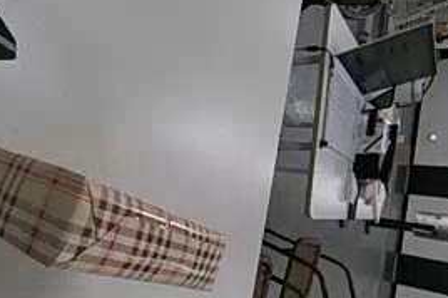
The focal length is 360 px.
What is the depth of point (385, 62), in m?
1.046
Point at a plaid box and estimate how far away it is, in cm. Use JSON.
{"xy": [81, 226], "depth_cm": 11.3}
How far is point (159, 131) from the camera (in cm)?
29.9
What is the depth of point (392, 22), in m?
4.674
